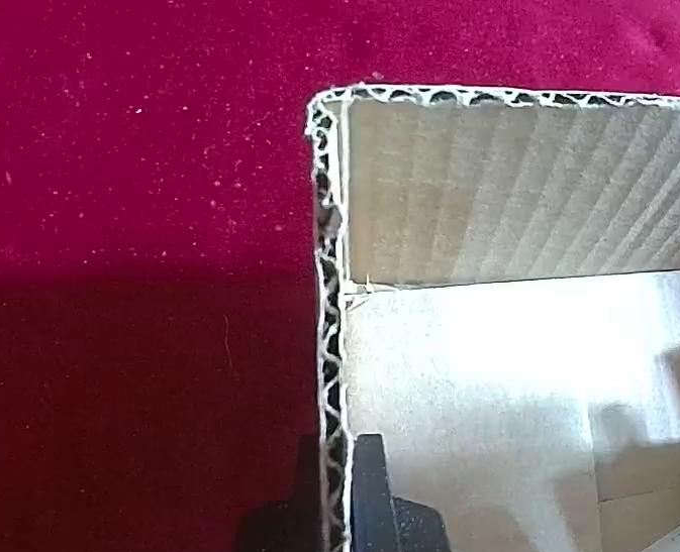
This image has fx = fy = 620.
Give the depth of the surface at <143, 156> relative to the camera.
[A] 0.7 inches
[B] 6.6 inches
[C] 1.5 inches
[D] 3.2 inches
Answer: B
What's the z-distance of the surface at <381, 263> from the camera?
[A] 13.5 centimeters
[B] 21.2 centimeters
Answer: A
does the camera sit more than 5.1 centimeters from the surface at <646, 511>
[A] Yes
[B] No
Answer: A
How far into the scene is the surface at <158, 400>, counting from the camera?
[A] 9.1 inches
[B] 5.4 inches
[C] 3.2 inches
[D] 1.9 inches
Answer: B
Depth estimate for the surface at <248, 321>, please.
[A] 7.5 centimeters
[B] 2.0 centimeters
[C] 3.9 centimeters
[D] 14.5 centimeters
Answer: D
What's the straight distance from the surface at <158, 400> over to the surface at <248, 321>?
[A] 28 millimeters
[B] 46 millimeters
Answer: A
